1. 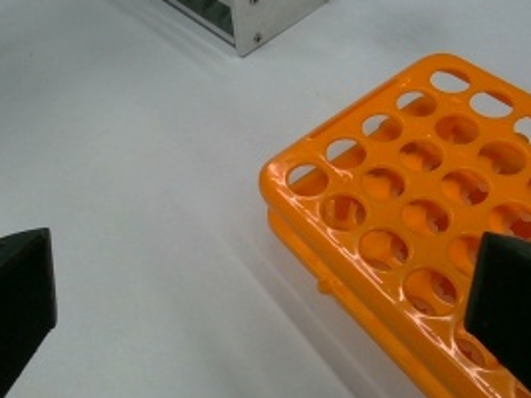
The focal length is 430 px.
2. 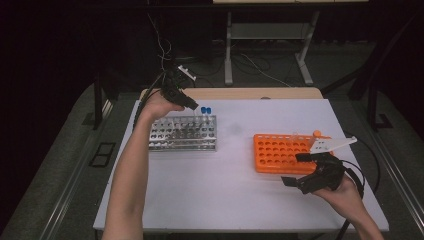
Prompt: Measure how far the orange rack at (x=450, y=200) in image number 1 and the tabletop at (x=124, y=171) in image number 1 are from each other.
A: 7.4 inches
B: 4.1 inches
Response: A

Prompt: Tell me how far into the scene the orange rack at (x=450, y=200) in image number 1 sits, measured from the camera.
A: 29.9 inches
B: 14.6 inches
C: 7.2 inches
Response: C

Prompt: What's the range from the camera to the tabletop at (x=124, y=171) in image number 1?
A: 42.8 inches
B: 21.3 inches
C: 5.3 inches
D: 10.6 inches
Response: D

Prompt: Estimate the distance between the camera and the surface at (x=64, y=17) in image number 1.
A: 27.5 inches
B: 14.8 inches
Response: B

